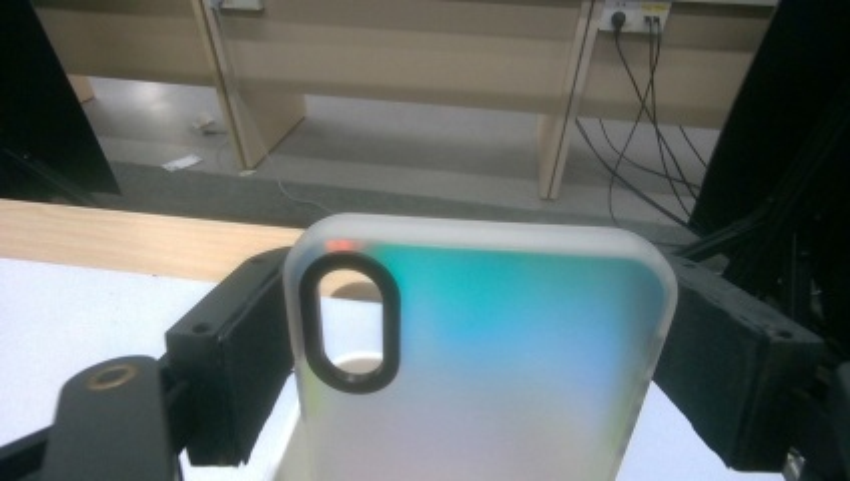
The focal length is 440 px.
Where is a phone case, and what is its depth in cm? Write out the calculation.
Location: (530, 305)
Edge pixels: (293, 347), (660, 347)
Apparent size = 660 - 293 = 367 px
Real size ≈ 6.7 cm
Distance from the camera = focal length * real size / apparent size = 440 * 6.7 / 367 = 8.0 cm
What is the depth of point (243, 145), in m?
1.676
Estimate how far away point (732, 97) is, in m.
1.287
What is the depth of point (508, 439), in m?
0.088
